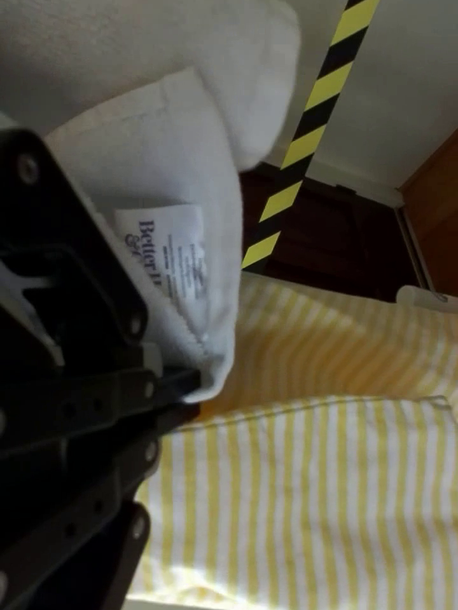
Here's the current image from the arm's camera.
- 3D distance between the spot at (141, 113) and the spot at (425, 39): 175 centimetres
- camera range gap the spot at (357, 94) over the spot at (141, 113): 155 centimetres
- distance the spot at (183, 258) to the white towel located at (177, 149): 4 centimetres
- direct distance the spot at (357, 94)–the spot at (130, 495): 184 centimetres
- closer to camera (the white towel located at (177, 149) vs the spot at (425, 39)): the white towel located at (177, 149)
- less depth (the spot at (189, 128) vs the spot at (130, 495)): the spot at (130, 495)
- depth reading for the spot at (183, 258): 16 centimetres
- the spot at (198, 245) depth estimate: 16 centimetres
